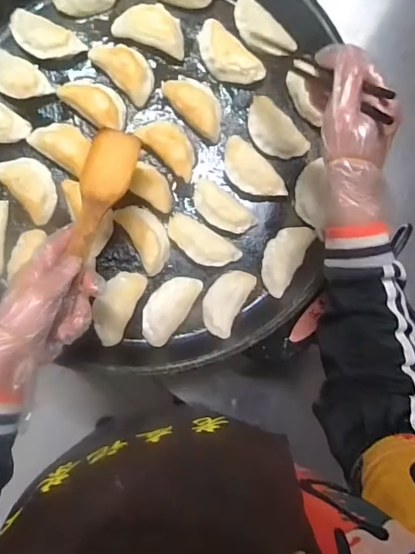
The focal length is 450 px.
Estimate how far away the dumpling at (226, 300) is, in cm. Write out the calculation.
Edges: (243, 271), (211, 333)
Real span ≈ 8.9 cm
Span in the image = √((243 - 211)² + (333 - 271)²) = 70 px
Distance from the camera = focal length × real span / span in the image = 450 × 8.9 / 70 = 57.2 cm
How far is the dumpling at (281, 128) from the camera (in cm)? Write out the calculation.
Edges: (253, 98), (308, 151)
Real span ≈ 9.9 cm
Span in the image = √((308 - 253)² + (151 - 98)²) = 76 px
Distance from the camera = focal length × real span / span in the image = 450 × 9.9 / 76 = 58.6 cm
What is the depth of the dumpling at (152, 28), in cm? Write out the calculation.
Edges: (111, 24), (184, 51)
Real span ≈ 10.0 cm
Span in the image = √((184 - 111)² + (51 - 24)²) = 78 px
Distance from the camera = focal length × real span / span in the image = 450 × 10.0 / 78 = 57.7 cm
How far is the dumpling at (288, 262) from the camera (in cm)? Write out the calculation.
Edges: (304, 226), (268, 293)
Real span ≈ 9.8 cm
Span in the image = √((304 - 268)² + (293 - 226)²) = 76 px
Distance from the camera = focal length × real span / span in the image = 450 × 9.8 / 76 = 58.0 cm
